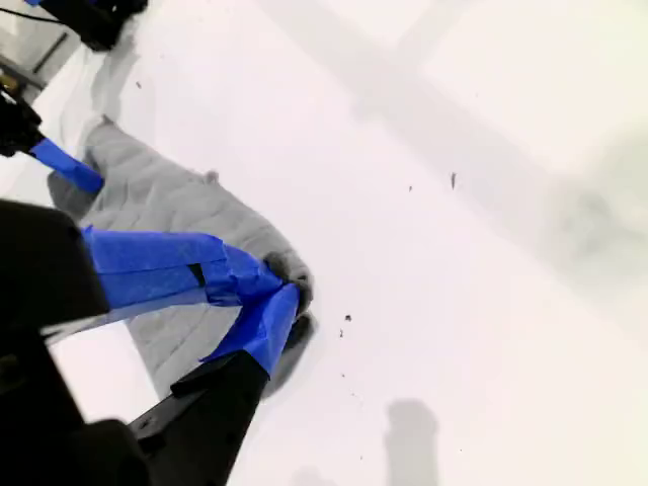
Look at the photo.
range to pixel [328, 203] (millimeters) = 243
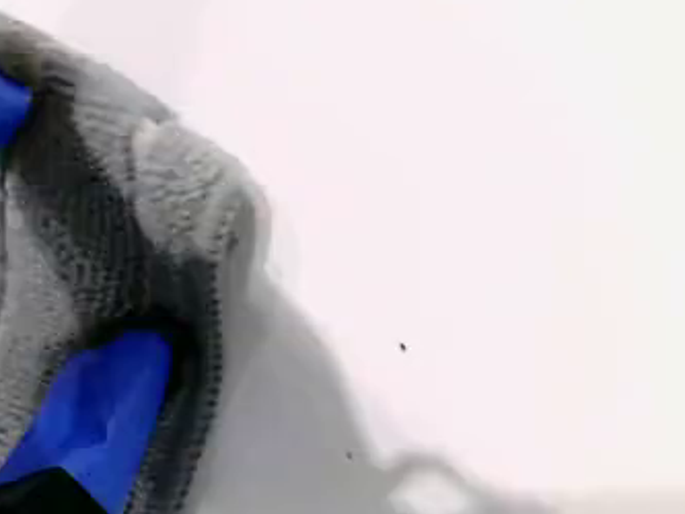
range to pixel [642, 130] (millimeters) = 105
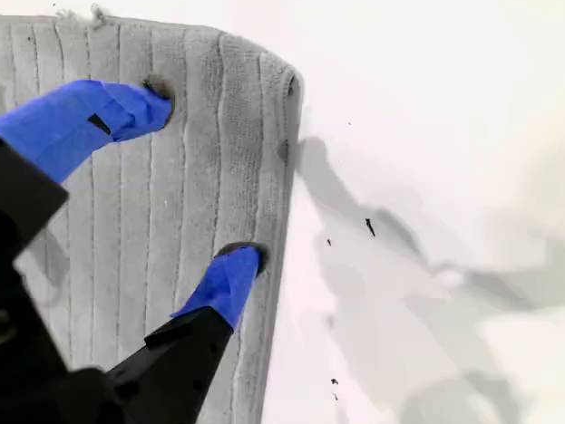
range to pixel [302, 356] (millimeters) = 199
